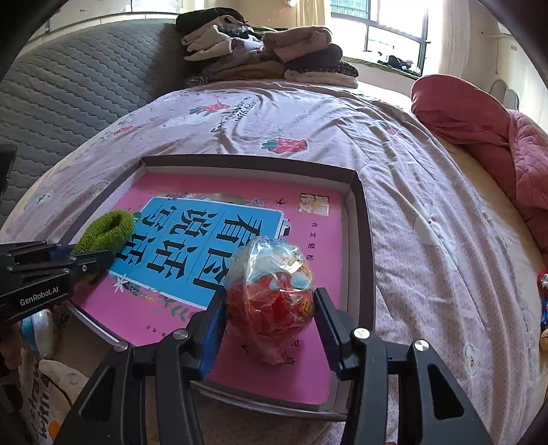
Query: In this picture, how far from the camera is pixel column 370, row 166 in inches?
Result: 10.8
Query: In this picture, how far from the camera is pixel column 441, row 151 in inches?
Result: 11.6
Query: In this picture, how far from the camera is pixel column 232, row 185 in inches?
Result: 9.4
Query: In this picture, how far from the camera is pixel column 435, row 313 in inches?
Result: 5.0
Query: In this picture, how far from the camera is pixel column 336, row 67 in inches?
Result: 30.3
